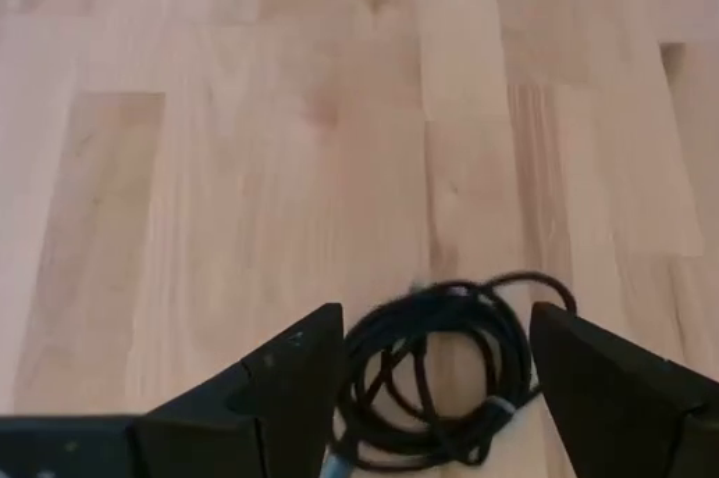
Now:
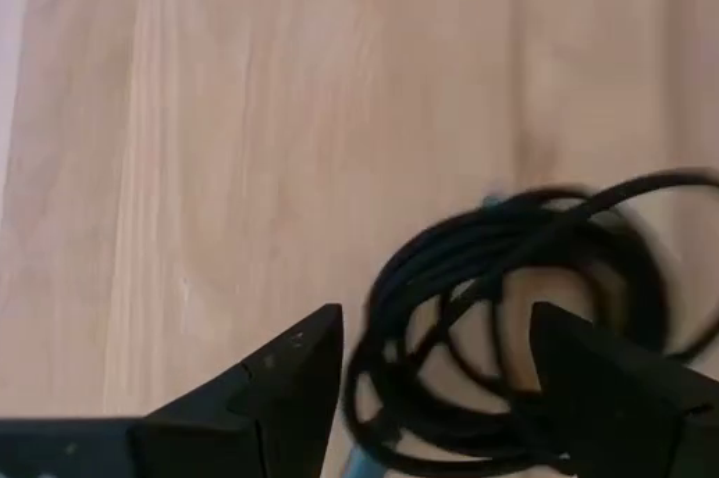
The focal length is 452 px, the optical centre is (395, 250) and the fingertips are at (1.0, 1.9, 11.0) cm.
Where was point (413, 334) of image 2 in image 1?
[367, 378]
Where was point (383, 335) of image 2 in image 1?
[346, 380]
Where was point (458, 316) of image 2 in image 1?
[395, 364]
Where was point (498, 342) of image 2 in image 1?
[422, 383]
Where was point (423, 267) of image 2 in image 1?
[373, 331]
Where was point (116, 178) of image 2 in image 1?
[134, 276]
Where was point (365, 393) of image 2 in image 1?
[337, 420]
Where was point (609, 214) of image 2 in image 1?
[490, 299]
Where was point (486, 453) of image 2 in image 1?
[420, 453]
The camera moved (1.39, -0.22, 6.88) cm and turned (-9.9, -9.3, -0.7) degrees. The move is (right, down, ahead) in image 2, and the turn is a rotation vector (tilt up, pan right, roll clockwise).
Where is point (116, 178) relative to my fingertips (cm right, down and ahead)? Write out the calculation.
In image 1: (134, 276)
Lens distortion: small
With the camera's turn undone = (134, 276) rotated by (9.9, 9.3, 0.7) degrees = (223, 196)
Shift in x = 223 - 116 = 107 px
Pixels from centre = 223 - 395 = -172 px
Depth = (focal length * move right - pixels from centre * move ahead) / shift = (452 * 1.39 - (-172) * 6.88) / 107 = (628.28 - (-1183.36)) / 107 = 1811.64 / 107 = 16.9 cm
Right of the camera ≈ -10.6 cm
Down from the camera ≈ -2.7 cm
From the fingertips = (right, down, depth) - fingertips = (-10.6, -2.7, 16.9) - (1.0, 1.9, 11.0) = (-11.6, -4.6, 5.9) cm
If I closed now, would that point be between the fingertips? no
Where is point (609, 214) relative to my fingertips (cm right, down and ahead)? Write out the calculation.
In image 1: (490, 299)
Lens distortion: small, but the point shifts too little to triangulate reliably
Estimated depth ≈ 14.1 cm
Right of the camera = (x - centre x) * depth / focal length = (609 - 395) * 14.1 / 452 = 6.7 cm
Down from the camera = (y - centre y) * depth / focal length = (214 - 250) * 14.1 / 452 = -1.1 cm
From the fingertips = (right, down, depth) - fingertips = (6.7, -1.1, 14.1) - (1.0, 1.9, 11.0) = (5.7, -3.0, 3.1) cm
If I closed now, would that point be between the fingertips? no
